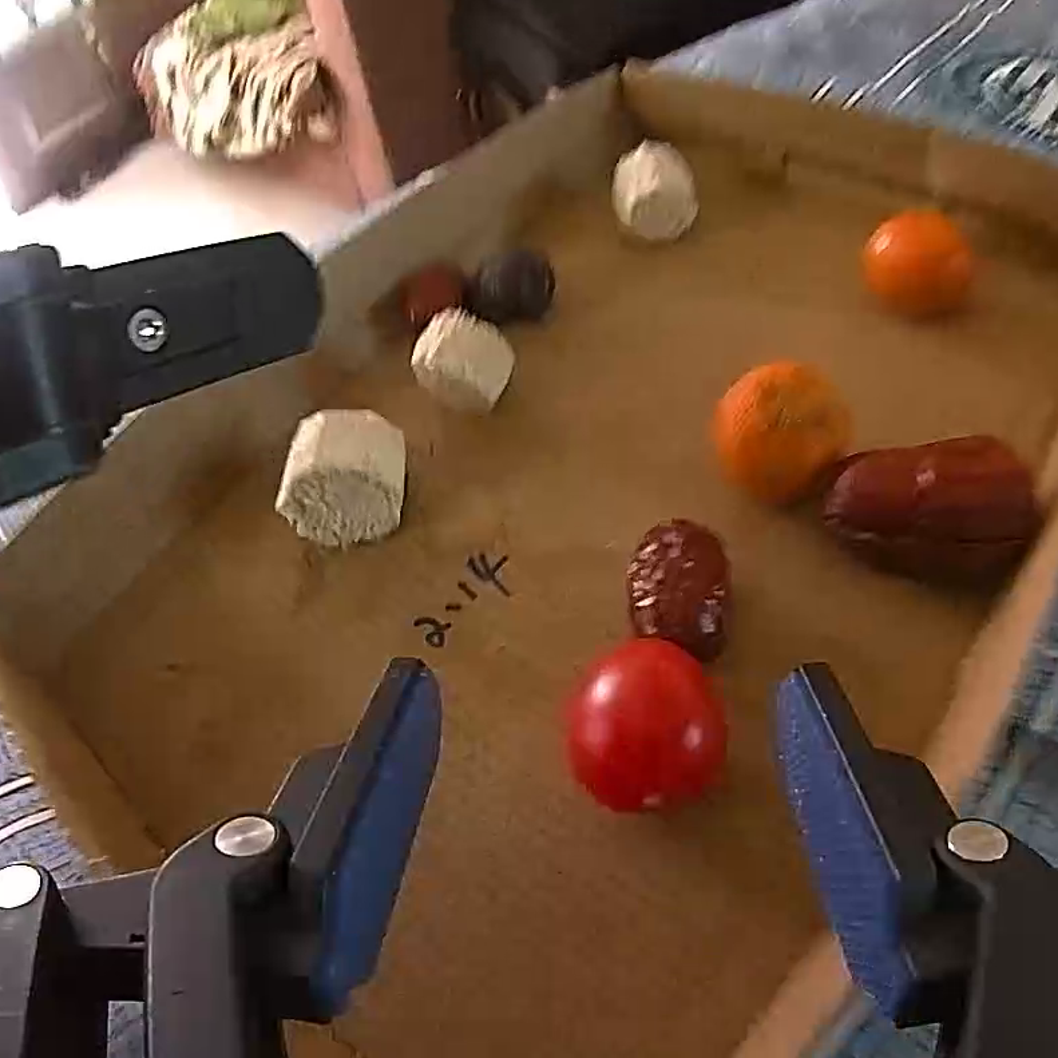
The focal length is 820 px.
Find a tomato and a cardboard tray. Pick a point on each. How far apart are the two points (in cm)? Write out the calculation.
Tomato: pixel (642, 716), depth: about 13.4 cm
Cardboard tray: pixel (598, 1001), depth: about 12.5 cm
Difference in the image plane: about 5.4 cm
Depth difference = 13.4 - 12.5 = 0.9 cm
Total distance = sqrt(difference in the image plane^2 + depth difference^2) = sqrt(5.4^2 + 0.9^2) = 5.5 cm
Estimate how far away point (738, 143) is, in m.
0.287
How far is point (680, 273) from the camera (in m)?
0.256
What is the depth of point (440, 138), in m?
1.510
